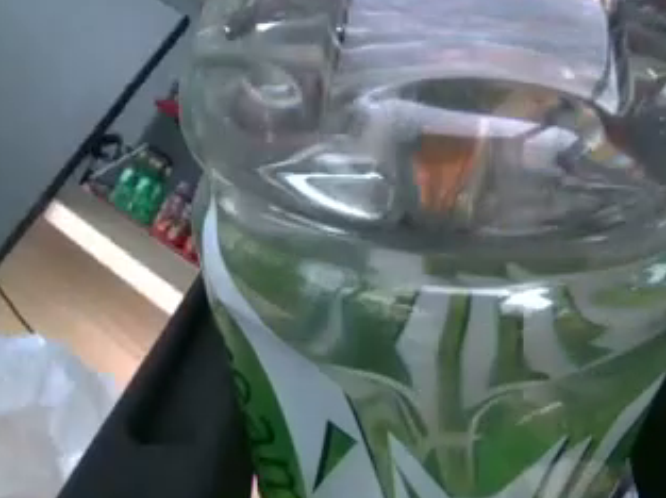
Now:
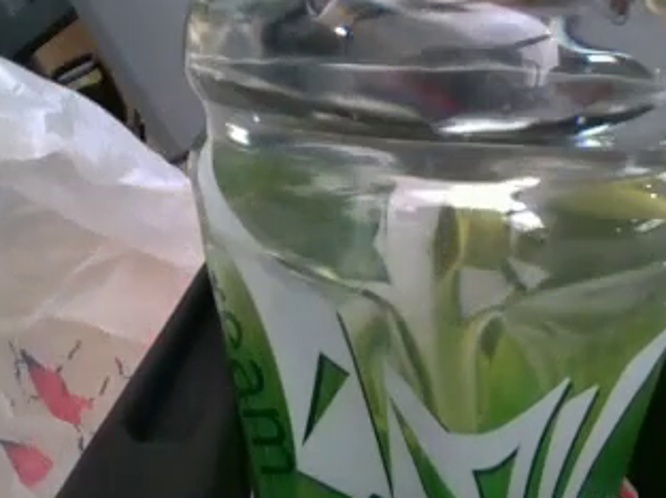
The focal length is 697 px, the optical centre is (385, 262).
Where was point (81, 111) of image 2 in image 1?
out of view
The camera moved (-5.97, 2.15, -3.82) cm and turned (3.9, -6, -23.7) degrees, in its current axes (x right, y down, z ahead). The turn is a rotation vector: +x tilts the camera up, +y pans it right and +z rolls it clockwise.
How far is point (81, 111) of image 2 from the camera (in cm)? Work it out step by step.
Same point in image 1: out of view, so can't triangulate
Estimated depth ≈ 33.6 cm
